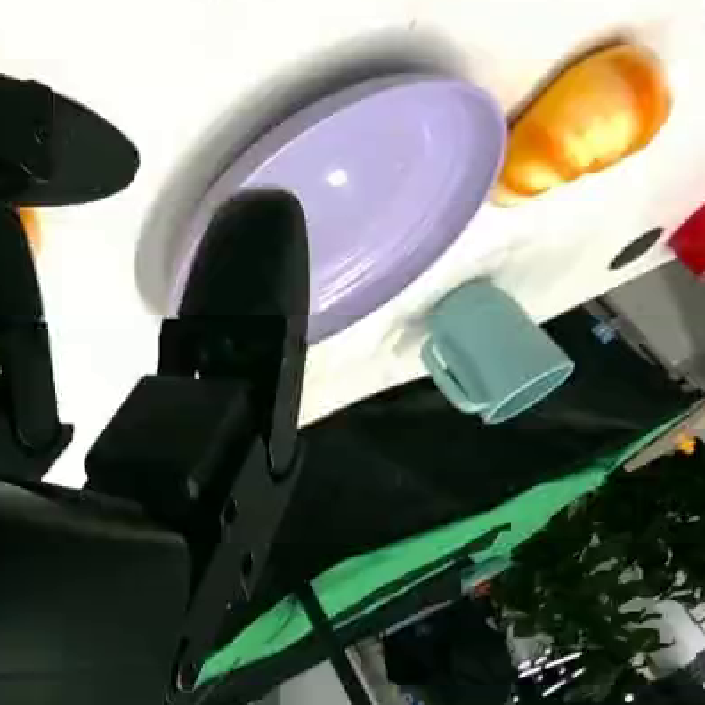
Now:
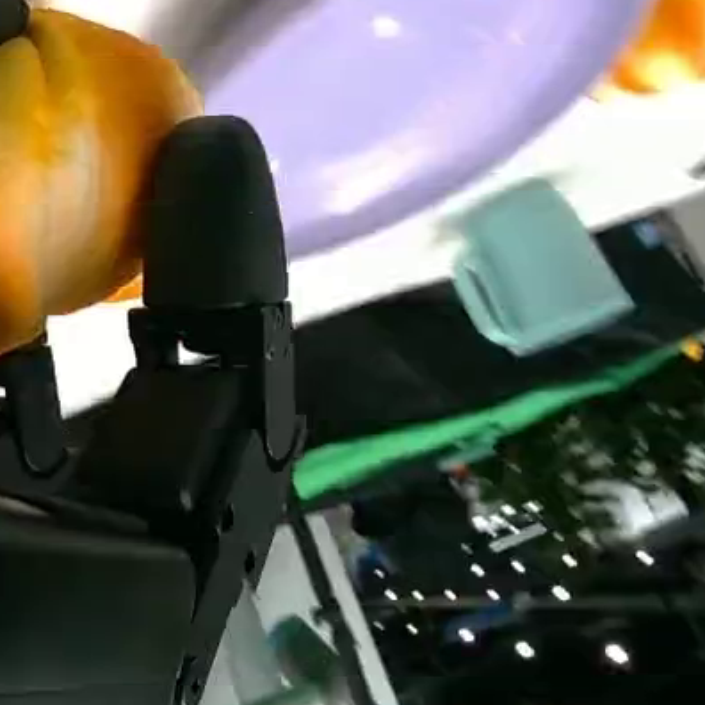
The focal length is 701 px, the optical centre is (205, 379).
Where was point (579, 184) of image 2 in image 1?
[512, 277]
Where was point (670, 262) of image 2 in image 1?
[628, 353]
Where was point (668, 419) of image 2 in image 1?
[691, 525]
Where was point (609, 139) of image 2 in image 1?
[528, 240]
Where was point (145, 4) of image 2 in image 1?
[164, 162]
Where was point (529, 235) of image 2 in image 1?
[480, 323]
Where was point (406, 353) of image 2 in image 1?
[406, 463]
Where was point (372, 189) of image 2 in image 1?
[341, 290]
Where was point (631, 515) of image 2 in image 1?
[679, 634]
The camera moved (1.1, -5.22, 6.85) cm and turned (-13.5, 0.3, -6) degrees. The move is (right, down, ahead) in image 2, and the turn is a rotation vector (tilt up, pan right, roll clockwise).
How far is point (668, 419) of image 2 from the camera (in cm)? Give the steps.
Match in image 1: (691, 525)
Lens distortion: too large to triangulate
Estimated depth ≈ 384.1 cm
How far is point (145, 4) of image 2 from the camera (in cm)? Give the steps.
Match in image 1: (164, 162)
Lens distortion: small
With the camera's turn undone = (164, 162) rotated by (13.5, -0.3, 6) degrees = (190, -41)
Shift in x = 190 - 145 = 45 px
Pixels from centre = 190 - 205 = -15 px
Depth = (focal length × move right - pixels from centre × move ahead) / shift = (701 × 1.1 - (-15) × 6.85) / 45 = (771.1 - (-102.75)) / 45 = 873.85 / 45 = 19.4 cm
